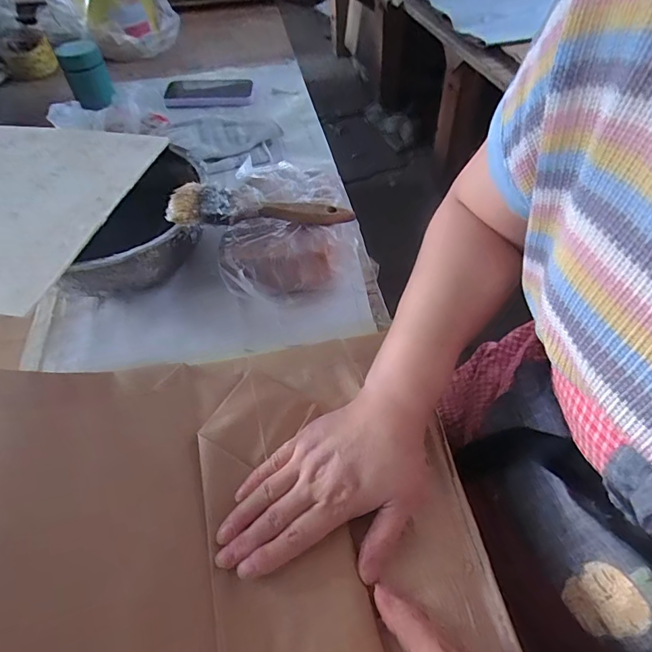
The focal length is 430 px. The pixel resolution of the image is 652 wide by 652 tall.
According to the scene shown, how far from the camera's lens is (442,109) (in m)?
1.346

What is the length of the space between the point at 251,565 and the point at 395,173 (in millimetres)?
1772

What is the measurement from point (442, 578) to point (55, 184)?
523 mm

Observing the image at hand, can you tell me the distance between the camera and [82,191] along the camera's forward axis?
45.0cm

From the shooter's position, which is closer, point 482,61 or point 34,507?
point 34,507

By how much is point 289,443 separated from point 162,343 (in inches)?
6.90

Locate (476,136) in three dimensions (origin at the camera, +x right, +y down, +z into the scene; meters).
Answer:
(0.508, -0.639, 1.461)

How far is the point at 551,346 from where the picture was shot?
0.269m

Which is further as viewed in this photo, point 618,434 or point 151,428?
point 151,428

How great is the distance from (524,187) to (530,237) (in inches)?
1.34

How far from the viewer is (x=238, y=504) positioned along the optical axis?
31.5 cm

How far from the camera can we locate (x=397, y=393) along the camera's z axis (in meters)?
0.318

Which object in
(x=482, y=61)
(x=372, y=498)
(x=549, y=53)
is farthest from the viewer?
(x=482, y=61)

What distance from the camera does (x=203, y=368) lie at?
404 millimetres

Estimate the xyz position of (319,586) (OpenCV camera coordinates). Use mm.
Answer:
(-4, 171, 285)

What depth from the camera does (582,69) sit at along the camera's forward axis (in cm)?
21.9

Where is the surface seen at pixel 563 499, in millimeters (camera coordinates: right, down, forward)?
(159, 117, 291)

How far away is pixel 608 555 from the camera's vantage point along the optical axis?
0.270 m

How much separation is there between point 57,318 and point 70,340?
41 mm

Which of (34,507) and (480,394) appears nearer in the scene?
(34,507)

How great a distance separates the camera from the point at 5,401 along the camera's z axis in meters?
0.352

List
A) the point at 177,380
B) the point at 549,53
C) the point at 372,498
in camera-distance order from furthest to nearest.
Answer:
the point at 177,380 > the point at 372,498 > the point at 549,53

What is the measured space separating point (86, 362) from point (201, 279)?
140 mm
